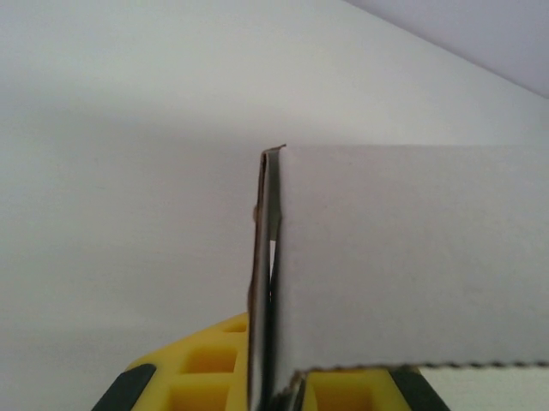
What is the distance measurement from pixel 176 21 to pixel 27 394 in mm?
298

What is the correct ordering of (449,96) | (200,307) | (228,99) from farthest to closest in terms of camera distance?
(449,96)
(228,99)
(200,307)

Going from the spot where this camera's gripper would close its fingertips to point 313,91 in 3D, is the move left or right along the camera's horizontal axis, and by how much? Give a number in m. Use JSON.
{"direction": "right", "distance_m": 0.042}

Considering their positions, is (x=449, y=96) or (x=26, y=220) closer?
(x=26, y=220)

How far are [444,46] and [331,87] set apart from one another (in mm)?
352

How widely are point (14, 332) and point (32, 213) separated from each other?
0.064 metres

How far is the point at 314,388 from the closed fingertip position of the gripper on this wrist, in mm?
36

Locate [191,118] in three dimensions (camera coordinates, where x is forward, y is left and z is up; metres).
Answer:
(0.265, 0.063, 0.069)

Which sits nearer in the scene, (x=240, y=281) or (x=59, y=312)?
(x=59, y=312)

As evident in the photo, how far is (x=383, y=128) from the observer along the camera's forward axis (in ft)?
1.236

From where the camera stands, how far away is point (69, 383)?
164mm

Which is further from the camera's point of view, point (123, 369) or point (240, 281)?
point (240, 281)

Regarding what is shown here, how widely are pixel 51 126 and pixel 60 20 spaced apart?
0.321 feet

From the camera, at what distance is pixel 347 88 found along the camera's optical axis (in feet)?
1.246

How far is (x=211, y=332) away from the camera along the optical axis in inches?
3.06

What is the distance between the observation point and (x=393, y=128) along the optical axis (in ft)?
1.265

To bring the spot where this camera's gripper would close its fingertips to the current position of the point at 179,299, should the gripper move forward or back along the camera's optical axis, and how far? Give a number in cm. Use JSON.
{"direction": "forward", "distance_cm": 11.0}

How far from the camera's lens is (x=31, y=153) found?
20.2 centimetres

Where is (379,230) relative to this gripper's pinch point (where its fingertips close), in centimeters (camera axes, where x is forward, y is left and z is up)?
(-3.3, -1.8, 3.0)

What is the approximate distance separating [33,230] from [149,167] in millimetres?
78

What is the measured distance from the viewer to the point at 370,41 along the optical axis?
0.453 m

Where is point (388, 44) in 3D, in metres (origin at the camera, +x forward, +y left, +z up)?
(0.473, -0.165, 0.229)

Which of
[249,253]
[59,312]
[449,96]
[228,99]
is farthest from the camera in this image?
[449,96]

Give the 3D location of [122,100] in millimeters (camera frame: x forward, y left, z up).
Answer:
(245, 109, 77)

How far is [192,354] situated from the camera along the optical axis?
0.224ft

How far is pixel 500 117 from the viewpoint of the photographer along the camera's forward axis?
1.749 ft

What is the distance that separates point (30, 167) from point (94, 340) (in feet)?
0.357
